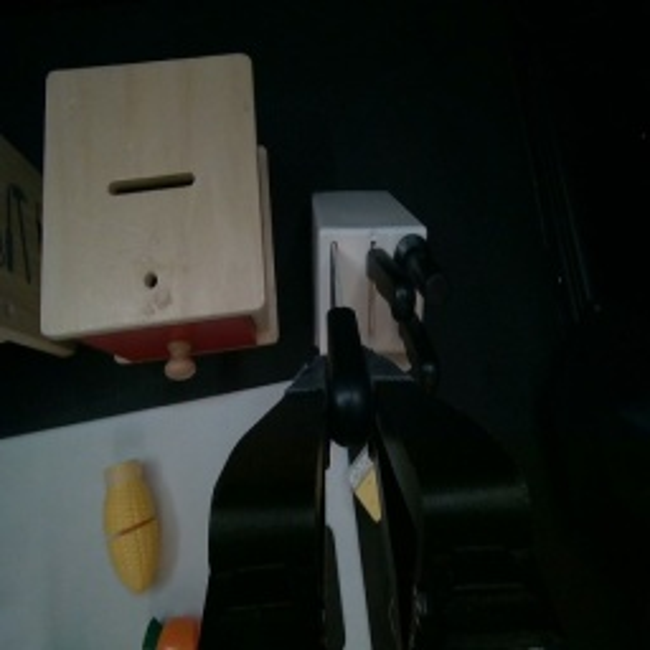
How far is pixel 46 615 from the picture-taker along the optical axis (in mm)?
338

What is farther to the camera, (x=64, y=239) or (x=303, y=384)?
(x=64, y=239)

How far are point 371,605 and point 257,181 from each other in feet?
0.928

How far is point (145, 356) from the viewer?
0.355 metres

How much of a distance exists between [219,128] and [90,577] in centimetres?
30.6

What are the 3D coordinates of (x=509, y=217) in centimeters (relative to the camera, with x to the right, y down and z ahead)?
(18.7, -8.2, 40.7)

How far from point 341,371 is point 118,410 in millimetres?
325

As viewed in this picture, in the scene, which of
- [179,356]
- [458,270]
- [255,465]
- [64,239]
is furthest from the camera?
[458,270]

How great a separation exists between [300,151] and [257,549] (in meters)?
0.381

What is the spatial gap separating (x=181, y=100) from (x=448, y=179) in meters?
0.262

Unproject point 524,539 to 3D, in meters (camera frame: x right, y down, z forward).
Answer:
(0.036, 0.029, 0.071)

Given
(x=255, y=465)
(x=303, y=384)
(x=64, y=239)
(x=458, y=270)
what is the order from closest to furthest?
(x=255, y=465), (x=303, y=384), (x=64, y=239), (x=458, y=270)

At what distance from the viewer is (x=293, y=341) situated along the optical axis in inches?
15.03

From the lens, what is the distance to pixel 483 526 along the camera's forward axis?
71 millimetres

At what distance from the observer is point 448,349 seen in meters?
0.383

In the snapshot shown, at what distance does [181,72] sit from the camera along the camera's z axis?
0.297 meters

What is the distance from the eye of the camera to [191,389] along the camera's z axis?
1.221 feet

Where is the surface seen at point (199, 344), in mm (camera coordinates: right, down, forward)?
(-108, 13, 338)

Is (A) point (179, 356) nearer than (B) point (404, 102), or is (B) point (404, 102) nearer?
(A) point (179, 356)

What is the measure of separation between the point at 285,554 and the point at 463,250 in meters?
0.370

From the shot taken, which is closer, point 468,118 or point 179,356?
point 179,356

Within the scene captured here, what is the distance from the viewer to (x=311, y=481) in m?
0.074

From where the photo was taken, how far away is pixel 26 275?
0.314m
